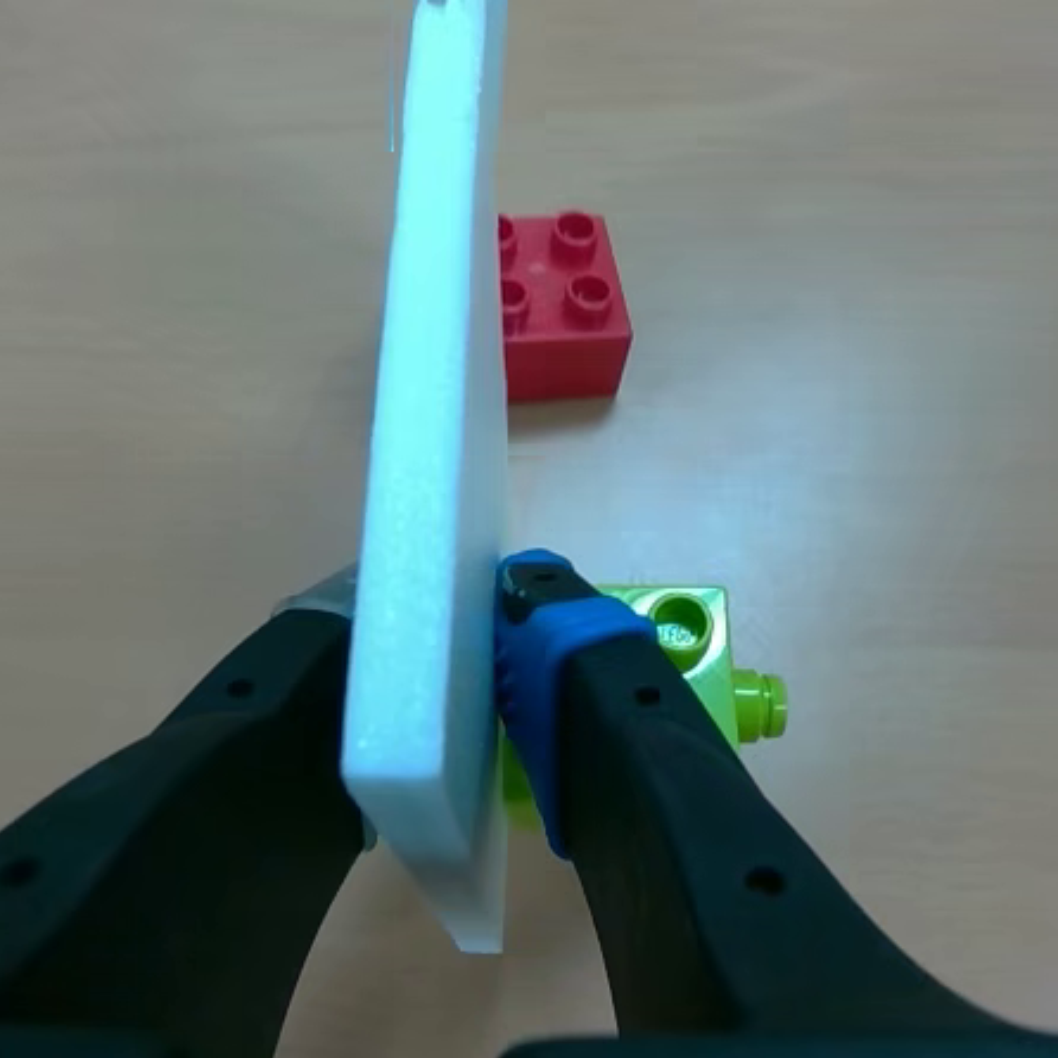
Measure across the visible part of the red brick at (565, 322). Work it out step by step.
Physical span ~ 3.7 cm
Opposite edges: (561, 212), (569, 399)
Span in pixels = sqrt((569 - 561)**2 + (399 - 212)**2) = 187 px
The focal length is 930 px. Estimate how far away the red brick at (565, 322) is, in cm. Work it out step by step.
Distance from the camera = focal length * physical span / span in pixels = 930 * 3.7 / 187 = 18.4 cm
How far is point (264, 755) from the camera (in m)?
0.086
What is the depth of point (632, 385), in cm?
20.4
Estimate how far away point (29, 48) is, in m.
0.235
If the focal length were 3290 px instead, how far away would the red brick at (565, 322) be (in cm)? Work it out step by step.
Distance from the camera = focal length * physical span / span in pixels = 3290 * 3.7 / 187 = 65.1 cm
